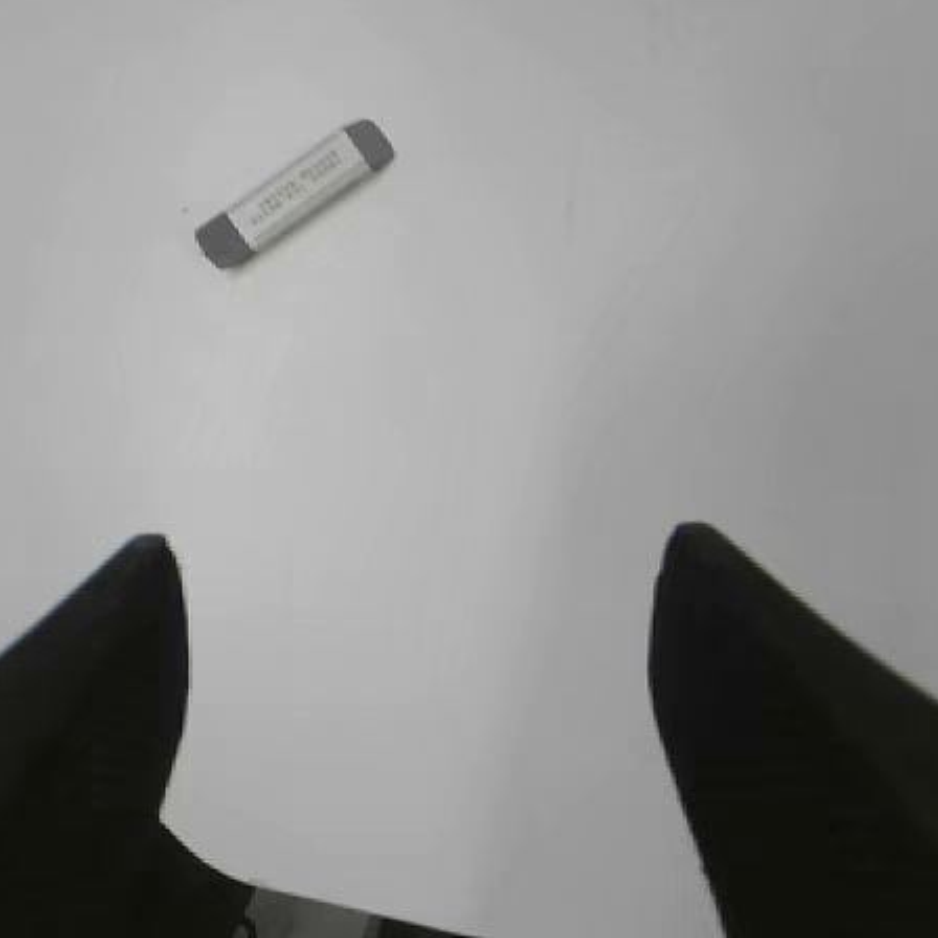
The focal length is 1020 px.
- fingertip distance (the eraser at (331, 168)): 0.213 metres
